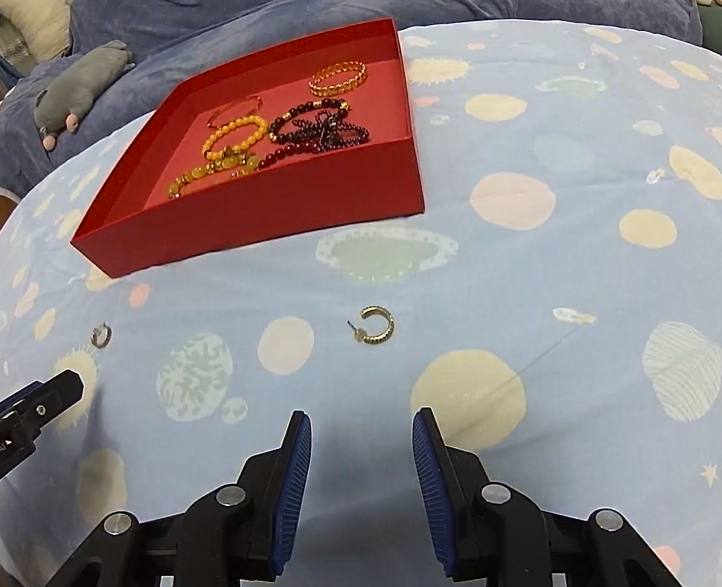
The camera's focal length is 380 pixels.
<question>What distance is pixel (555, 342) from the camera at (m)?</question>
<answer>Estimated at 0.146 m.</answer>
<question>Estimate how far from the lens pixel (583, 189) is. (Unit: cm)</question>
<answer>19.0 cm, roughly.</answer>
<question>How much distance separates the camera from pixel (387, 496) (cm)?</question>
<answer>Estimated at 13.0 cm.</answer>
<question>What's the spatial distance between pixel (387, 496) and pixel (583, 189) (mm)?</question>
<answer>Estimated: 191 mm.</answer>
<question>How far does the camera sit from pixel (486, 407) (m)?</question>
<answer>Roughly 0.140 m.</answer>
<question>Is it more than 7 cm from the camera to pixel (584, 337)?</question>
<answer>yes</answer>
